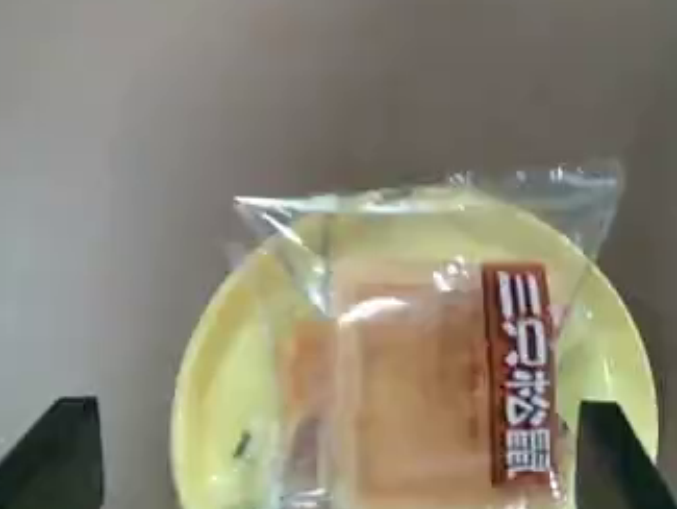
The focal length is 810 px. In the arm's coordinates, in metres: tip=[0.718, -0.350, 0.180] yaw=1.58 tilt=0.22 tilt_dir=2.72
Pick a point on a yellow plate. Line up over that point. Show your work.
Yellow plate: at (223, 382)
Going straight down, the gripper lands at: (338, 343)
Gap right in the picture ~ -0.044 m
Gap up in the picture ~ -0.030 m
Picture right, in the arm's axes = (cos(yaw), sin(yaw)) = (cos(1.58), sin(1.58)) = (-0.009, 1.000)
Picture up, in the arm's axes = (-sin(yaw), cos(yaw)) = (-1.000, -0.009)
Move = gap right * picture right + gap up * picture up = -0.044 * (-0.009, 1.000) + (-0.030) * (-1.000, -0.009) = (0.030, -0.044) m
Goal = tip + move = (0.718, -0.350) + (0.030, -0.044) = (0.748, -0.394) m
Length of the move = sqrt(0.030**2 + (-0.044)**2) = 0.053 m
Lined up before the move (within 0.02 m)? 0.053 >= 0.02, so no
